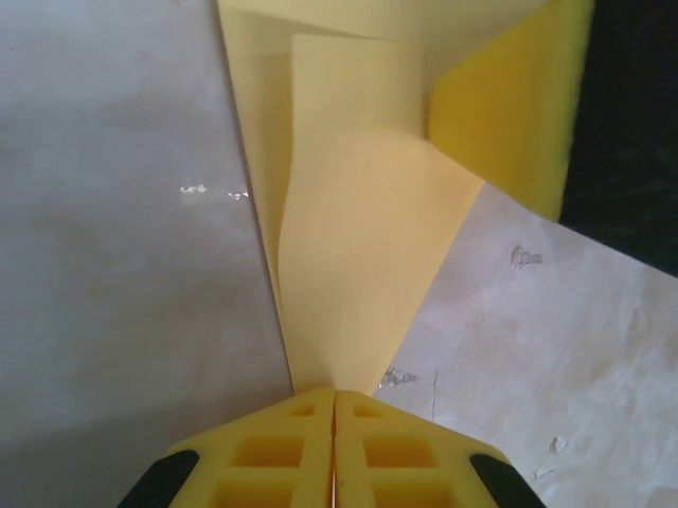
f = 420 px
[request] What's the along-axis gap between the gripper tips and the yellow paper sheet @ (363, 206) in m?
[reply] 0.019 m.
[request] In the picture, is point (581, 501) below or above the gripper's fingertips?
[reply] Below.
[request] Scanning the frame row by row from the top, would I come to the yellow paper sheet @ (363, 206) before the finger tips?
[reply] Yes.
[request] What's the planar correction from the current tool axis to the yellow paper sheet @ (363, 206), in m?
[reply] Right by 0.006 m, then up by 0.042 m.
